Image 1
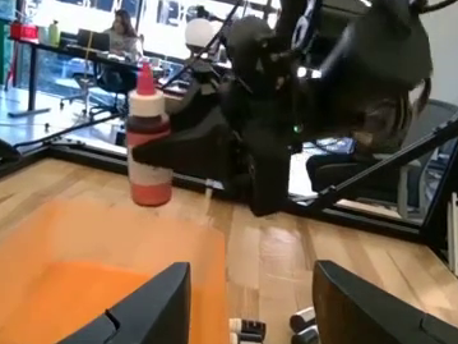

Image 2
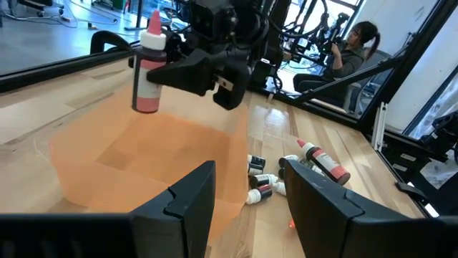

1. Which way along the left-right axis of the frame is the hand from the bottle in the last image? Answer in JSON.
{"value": "right"}
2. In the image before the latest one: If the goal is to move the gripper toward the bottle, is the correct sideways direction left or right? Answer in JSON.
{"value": "left"}
